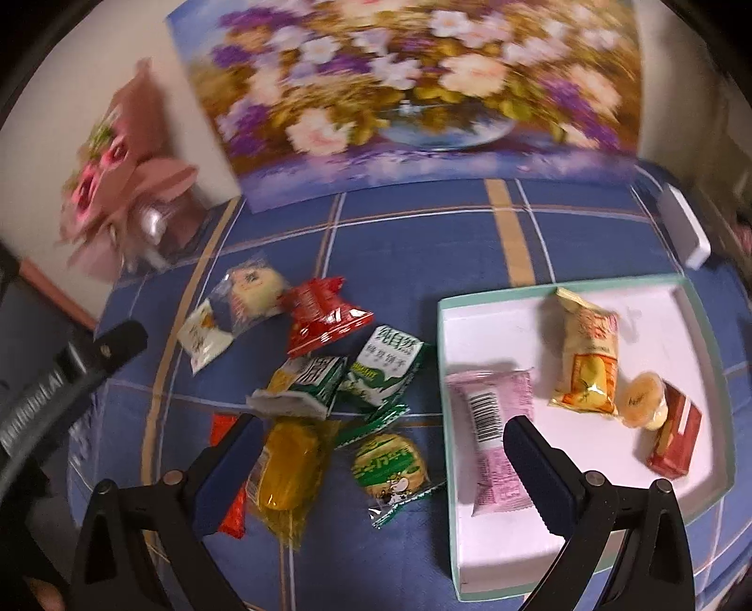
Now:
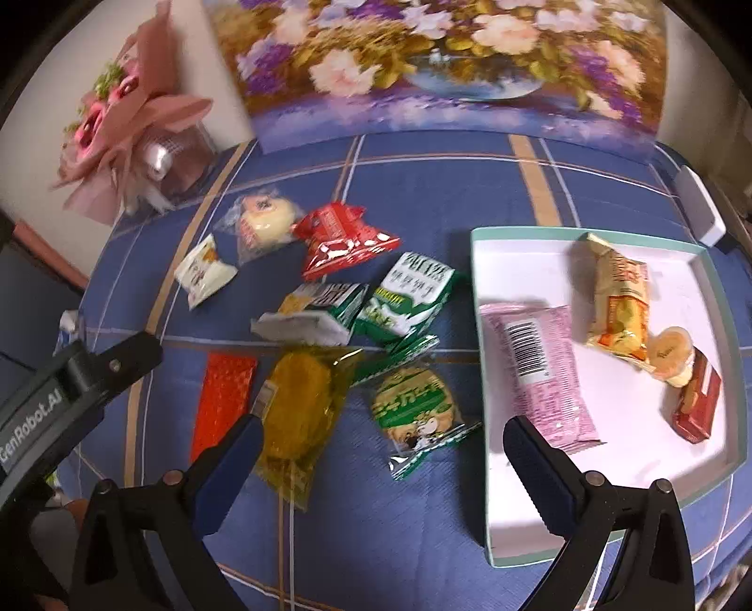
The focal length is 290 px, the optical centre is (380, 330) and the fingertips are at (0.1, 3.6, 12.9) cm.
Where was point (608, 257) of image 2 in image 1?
[576, 313]
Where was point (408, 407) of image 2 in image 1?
[383, 468]
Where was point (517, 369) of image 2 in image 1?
[477, 436]
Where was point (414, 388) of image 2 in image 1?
[387, 453]
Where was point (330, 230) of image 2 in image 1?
[309, 310]
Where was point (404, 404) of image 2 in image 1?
[379, 466]
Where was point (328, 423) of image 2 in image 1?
[316, 481]
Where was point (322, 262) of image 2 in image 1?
[304, 341]
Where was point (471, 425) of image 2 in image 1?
[438, 483]
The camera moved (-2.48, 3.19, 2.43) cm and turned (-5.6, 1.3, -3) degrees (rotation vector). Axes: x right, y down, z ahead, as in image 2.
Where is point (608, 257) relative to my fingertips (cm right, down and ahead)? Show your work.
In image 1: (576, 313)
Lens distortion: too large to triangulate
Depth ≈ 16.3 cm
Right of the camera ≈ 17.2 cm
Down from the camera ≈ -5.5 cm
Offset = (right, down, depth) − fingertips = (17.2, -5.5, 16.3) − (0.1, 3.6, 12.9) = (17.1, -9.1, 3.4) cm
If I closed now, would that point be between the fingertips? no
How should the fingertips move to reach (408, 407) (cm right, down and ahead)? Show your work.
In image 1: (383, 468)
Lens distortion: small
Corrected for the turn = (383, 468) rotated by (5.6, -1.3, 3) degrees = (370, 435)
Parallax in x = 370 − 408 = -38 px
Pixels from centre = 370 − 380 = -10 px
Depth = (focal length × move right − pixels from centre × move ahead) / parallax = (290 × (-2.48) − (-10) × 2.43) / (-38) = (-719.2 − (-24.3)) / (-38) = -694.9 / (-38) = 18.3 cm
Right of the camera = (x − centre x) × depth / focal length = (408 − 380) × 18.3 / 290 = 1.8 cm
Down from the camera = (y − centre y) × depth / focal length = (407 − 330) × 18.3 / 290 = 4.9 cm
Offset = (right, down, depth) − fingertips = (1.8, 4.9, 18.3) − (0.1, 3.6, 12.9) = (1.7, 1.3, 5.4) cm
If I closed now, would that point be between the fingertips? no
